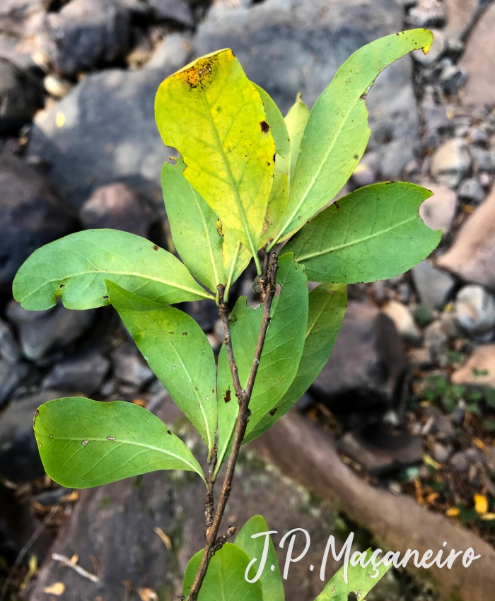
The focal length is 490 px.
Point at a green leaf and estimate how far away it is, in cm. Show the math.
Position in the image: (271, 353)
Edges: (216, 470), (297, 264)
Size in pixels = sqrt((297 - 216)**2 + (470 - 264)**2) = 221 px
Actual size ~ 9.0 cm
Depth = focal length * actual size / size in pixels = 490 * 9.0 / 221 = 20.0 cm
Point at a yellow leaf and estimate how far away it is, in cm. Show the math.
Position in the image: (220, 141)
Edges: (193, 62), (257, 261)
Size in pixels = sqrt((257 - 193)**2 + (261 - 62)**2) = 209 px
Actual size ~ 7.4 cm
Depth = focal length * actual size / size in pixels = 490 * 7.4 / 209 = 17.3 cm
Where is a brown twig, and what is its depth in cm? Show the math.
Position in the image: (240, 424)
Edges: (194, 599), (265, 257)
Size in pixels = sqrt((265 - 194)**2 + (599 - 257)**2) = 349 px
Actual size ~ 13.5 cm
Depth = focal length * actual size / size in pixels = 490 * 13.5 / 349 = 19.0 cm
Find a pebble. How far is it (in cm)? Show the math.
Position in the image: (451, 162)
Edges: (443, 184), (459, 138)
Size in pixels = sqrt((459 - 443)**2 + (184 - 138)**2) = 49 px
Actual size ~ 6.4 cm
Depth = focal length * actual size / size in pixels = 490 * 6.4 / 49 = 64.0 cm
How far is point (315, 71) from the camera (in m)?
0.748
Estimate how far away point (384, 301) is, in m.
0.610
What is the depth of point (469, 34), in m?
0.765
